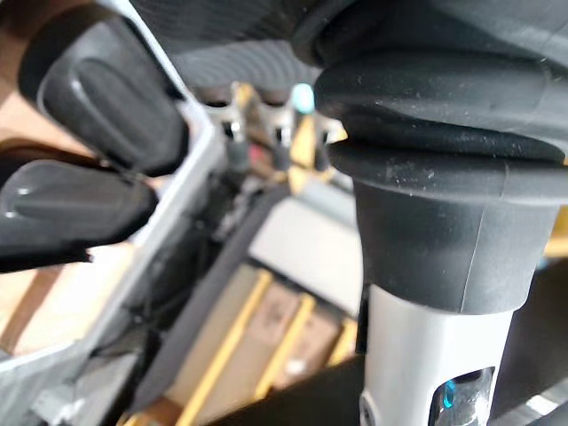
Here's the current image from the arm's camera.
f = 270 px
- Give me the depth of the spot at (508, 366). I need it in millimeters.
- 117 millimeters
- What's the range from the camera to the spot at (221, 109), in millimeters?
- 125 millimeters
- Estimate how far from the lens the spot at (370, 411) is. I need it in millimeters.
- 102 millimeters
- At what distance from the camera does the spot at (216, 64) appear, in millimeters?
- 90 millimeters
- The spot at (368, 385) closer than the spot at (407, 309)? Return a boolean.
- false
- How far is the spot at (508, 366) located from the spot at (368, 385), in millimeters?
- 66 millimeters
- need distance the spot at (407, 309) to the spot at (221, 109)
I need it in millimeters.
- 113 millimeters
- Compute the norm of the vector from the spot at (370, 411) to the spot at (286, 67). I need it in millimeters.
- 129 millimeters
